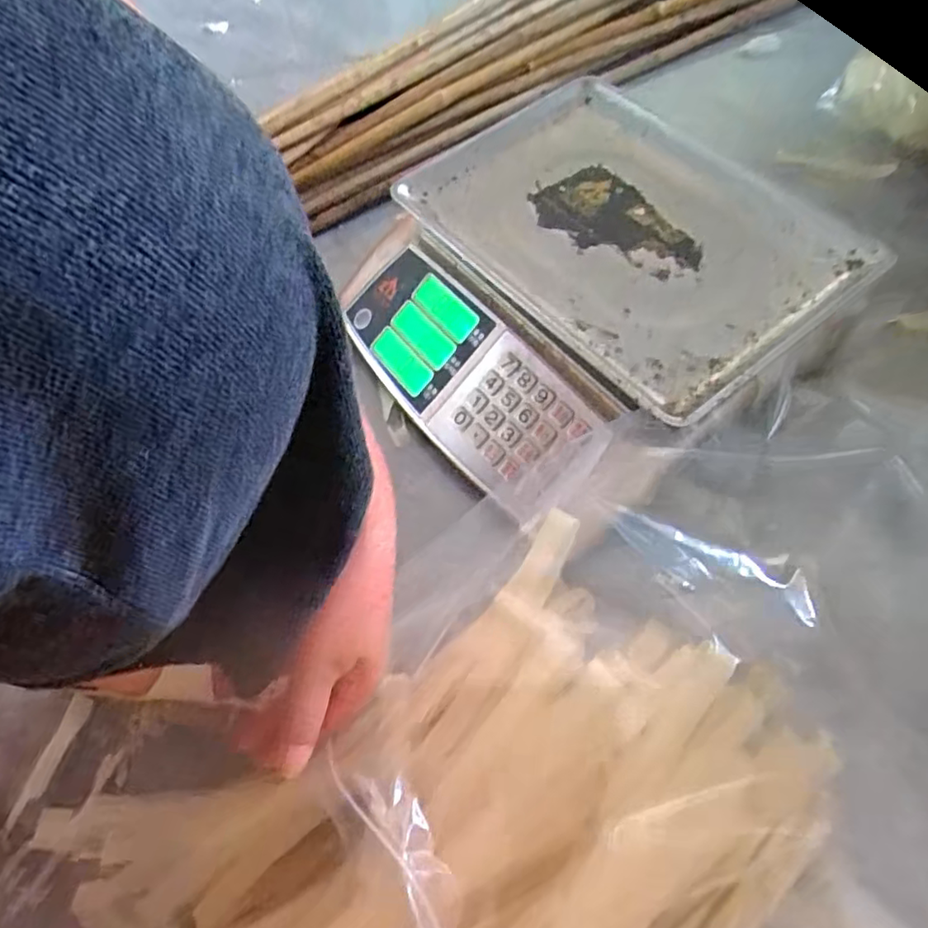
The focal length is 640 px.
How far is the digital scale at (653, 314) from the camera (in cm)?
55.3
